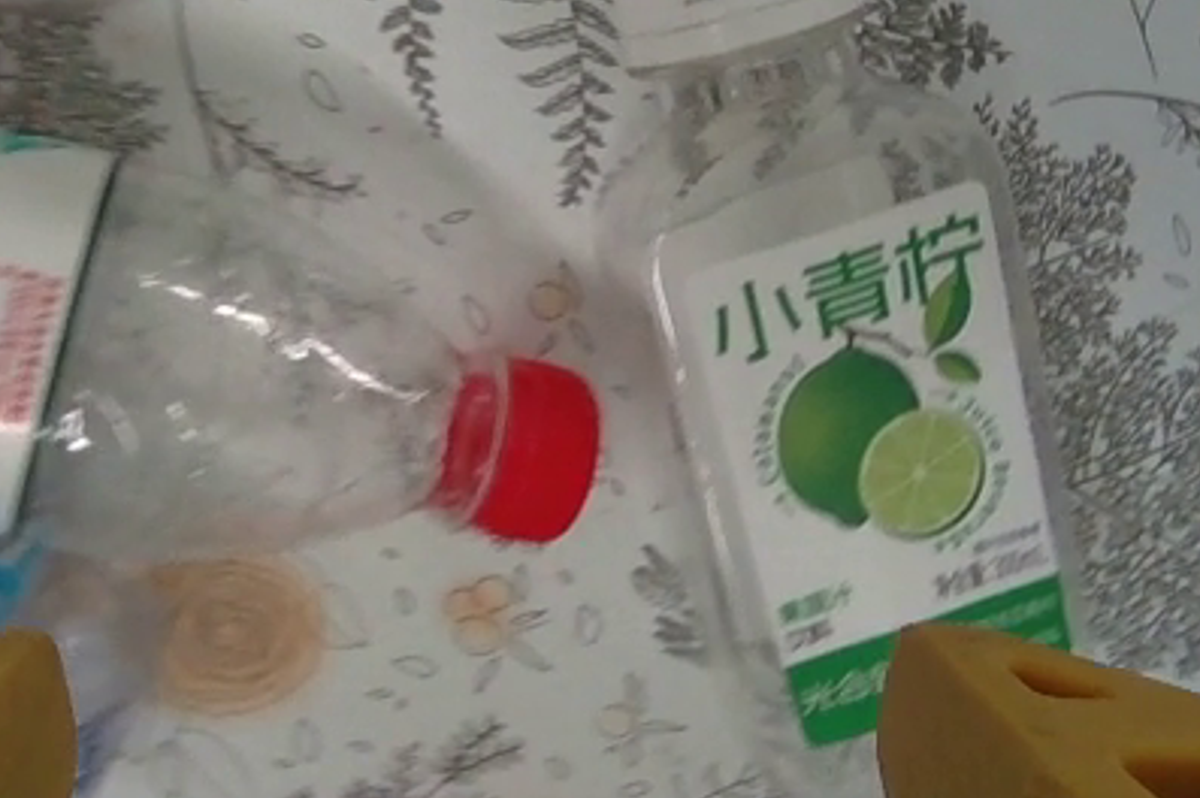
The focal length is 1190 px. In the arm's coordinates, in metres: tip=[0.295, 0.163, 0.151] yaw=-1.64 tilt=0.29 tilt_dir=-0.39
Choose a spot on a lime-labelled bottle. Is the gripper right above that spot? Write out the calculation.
Lime-labelled bottle: at (859, 409)
Going straight down, the gripper lands at: (407, 317)
Error right in the picture ≈ 0.074 m
Error up in the picture ≈ -0.011 m
Picture right, in the arm's axes = (cos(yaw), sin(yaw)) = (cos(-1.64), sin(-1.64)) = (-0.069, -0.998)
Picture up, in the arm's axes = (-sin(yaw), cos(yaw)) = (0.998, -0.069)
Move = error right × picture right + error up × picture up = 0.074 × (-0.069, -0.998) + (-0.011) × (0.998, -0.069) = (-0.016, -0.073) m
New position = tip + move = (0.295, 0.163) + (-0.016, -0.073) = (0.279, 0.090) m
Length of the move = √((-0.016)² + (-0.073)²) = 0.075 m
Lined up (within 0.02 m)? 0.075 ≥ 0.02, so no
